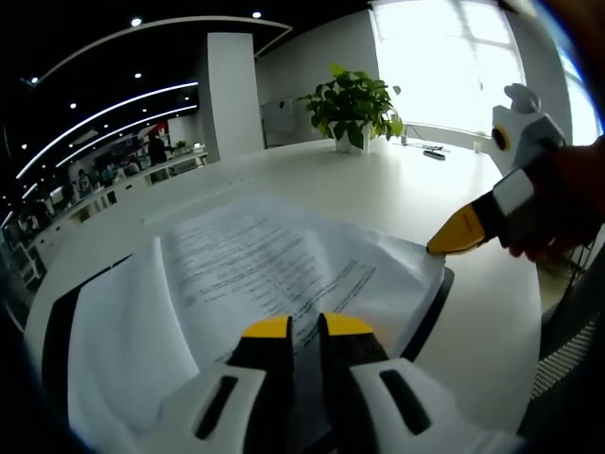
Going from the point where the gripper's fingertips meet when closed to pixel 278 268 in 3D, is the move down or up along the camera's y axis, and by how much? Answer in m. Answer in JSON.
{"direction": "up", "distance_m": 0.024}

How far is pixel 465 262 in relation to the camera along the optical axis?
5.90 inches

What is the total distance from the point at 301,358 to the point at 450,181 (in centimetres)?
48.5

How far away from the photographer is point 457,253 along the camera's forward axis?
0.12 meters

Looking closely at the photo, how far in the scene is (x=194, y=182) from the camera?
577 millimetres

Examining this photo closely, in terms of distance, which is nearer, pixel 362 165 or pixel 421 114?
pixel 362 165

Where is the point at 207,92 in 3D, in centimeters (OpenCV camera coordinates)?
(-133.1, -183.9, 201.9)

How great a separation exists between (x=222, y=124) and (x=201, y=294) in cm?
274.6

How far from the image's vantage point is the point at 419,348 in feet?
0.31

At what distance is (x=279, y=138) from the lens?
334.8 centimetres

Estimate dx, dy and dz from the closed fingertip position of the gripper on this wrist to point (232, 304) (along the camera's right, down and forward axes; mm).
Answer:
(-57, -2, 16)

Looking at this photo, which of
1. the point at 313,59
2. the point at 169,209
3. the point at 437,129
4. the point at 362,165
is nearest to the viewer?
the point at 169,209

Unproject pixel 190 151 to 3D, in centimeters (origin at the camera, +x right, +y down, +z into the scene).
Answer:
(-248.3, -162.8, 358.7)

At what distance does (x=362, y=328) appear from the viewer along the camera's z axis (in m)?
0.08

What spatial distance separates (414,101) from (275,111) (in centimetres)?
224.6

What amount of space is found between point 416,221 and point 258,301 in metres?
0.21

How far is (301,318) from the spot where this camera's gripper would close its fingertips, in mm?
7

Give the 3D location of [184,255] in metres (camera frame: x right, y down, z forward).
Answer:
(-0.132, 0.032, 0.188)

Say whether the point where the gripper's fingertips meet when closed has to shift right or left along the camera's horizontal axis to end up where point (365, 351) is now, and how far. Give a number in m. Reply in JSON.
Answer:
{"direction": "right", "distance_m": 0.021}

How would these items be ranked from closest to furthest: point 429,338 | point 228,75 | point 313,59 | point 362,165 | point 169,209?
point 429,338, point 169,209, point 362,165, point 228,75, point 313,59

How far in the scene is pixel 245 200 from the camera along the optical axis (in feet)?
1.08

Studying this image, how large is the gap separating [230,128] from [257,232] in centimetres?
270.0

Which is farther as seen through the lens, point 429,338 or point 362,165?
point 362,165

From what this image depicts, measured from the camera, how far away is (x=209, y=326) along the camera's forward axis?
0.372 feet

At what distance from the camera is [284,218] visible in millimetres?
253

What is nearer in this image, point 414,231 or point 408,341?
point 408,341

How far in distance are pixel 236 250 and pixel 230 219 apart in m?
0.08
